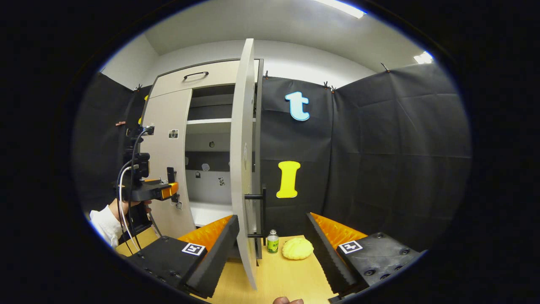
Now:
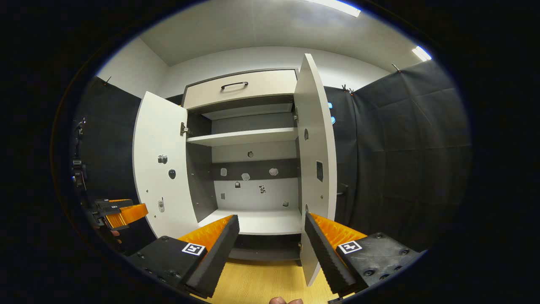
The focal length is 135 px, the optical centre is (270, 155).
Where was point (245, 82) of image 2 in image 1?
[206, 72]
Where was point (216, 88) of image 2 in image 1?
[180, 77]
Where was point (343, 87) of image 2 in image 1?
[325, 84]
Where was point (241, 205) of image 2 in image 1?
[201, 197]
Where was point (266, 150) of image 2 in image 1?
[227, 142]
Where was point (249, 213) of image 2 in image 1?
[207, 205]
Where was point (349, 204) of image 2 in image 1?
[318, 204]
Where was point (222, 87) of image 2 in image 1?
[185, 76]
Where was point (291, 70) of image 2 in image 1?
[256, 59]
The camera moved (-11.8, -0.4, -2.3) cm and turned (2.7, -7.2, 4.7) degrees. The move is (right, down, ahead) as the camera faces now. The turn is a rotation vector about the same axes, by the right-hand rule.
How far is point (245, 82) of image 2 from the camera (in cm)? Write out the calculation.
Match in image 1: (206, 72)
Lens distortion: too large to triangulate
Depth by eye ≈ 43.6 cm
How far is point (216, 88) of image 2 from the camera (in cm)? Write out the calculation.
Match in image 1: (180, 77)
Lens distortion: too large to triangulate
Depth by eye ≈ 45.0 cm
